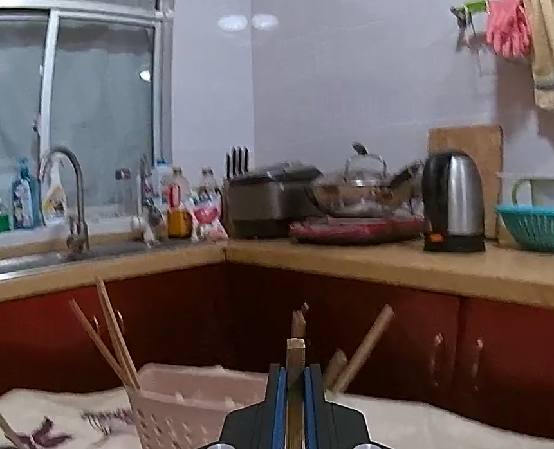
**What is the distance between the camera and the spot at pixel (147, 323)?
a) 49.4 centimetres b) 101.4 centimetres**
b

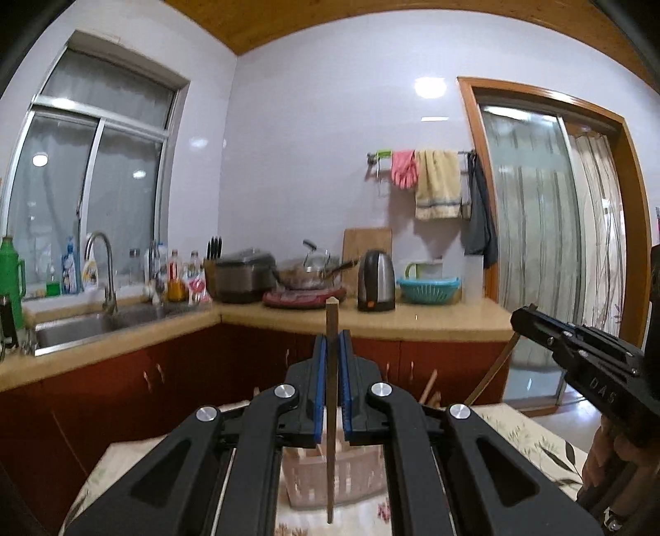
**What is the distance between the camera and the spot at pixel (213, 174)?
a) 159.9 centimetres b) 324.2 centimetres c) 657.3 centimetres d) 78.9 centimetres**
a

